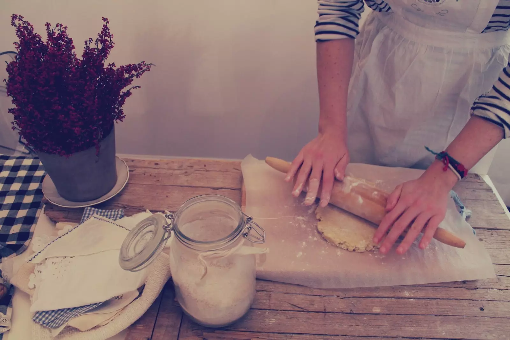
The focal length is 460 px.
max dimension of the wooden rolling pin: 42.4 centimetres.
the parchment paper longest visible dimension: 46.7 centimetres.
